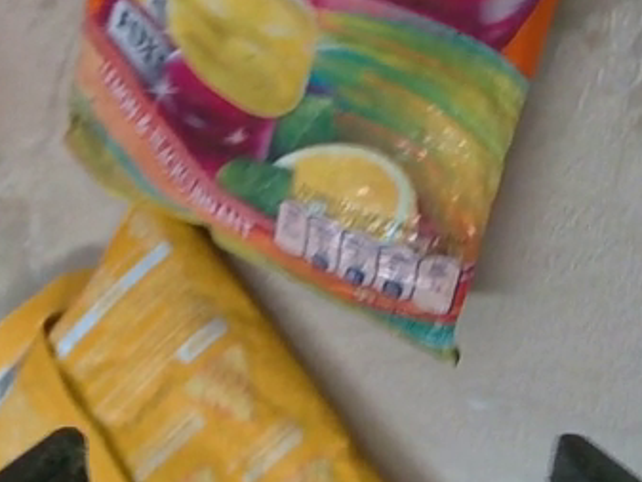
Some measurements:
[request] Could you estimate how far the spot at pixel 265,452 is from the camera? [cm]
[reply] ~19.2cm.
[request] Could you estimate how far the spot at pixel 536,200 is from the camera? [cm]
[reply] ~15.7cm.
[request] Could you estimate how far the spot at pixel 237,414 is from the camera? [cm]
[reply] ~19.5cm.
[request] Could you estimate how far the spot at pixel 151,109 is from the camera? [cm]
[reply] ~18.8cm.
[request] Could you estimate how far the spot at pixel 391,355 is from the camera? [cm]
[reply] ~18.5cm.
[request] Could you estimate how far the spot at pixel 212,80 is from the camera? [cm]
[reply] ~17.0cm.
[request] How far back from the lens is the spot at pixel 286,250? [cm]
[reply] ~16.5cm.
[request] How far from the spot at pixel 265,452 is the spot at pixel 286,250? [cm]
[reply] ~5.8cm.
